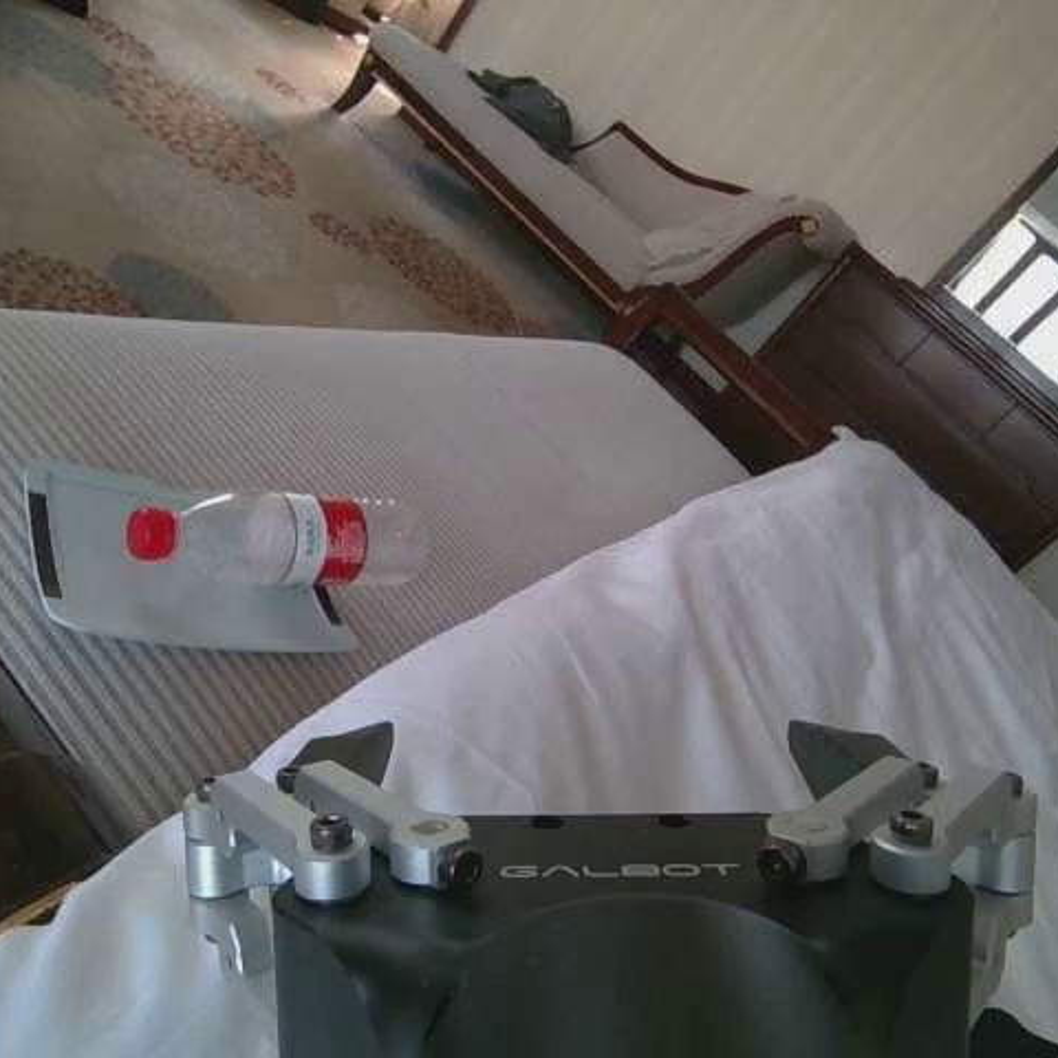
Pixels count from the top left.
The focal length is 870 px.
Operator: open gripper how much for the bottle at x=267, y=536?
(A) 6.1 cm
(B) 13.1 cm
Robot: (A) 6.1 cm
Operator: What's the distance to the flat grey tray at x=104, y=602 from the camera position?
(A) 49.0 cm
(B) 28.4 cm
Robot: (A) 49.0 cm
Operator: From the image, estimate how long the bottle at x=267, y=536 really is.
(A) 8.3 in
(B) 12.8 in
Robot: (A) 8.3 in
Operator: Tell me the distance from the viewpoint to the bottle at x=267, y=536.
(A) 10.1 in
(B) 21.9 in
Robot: (B) 21.9 in
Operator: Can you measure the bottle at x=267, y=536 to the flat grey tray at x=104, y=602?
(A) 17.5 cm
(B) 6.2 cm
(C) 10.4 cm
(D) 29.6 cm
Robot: (C) 10.4 cm
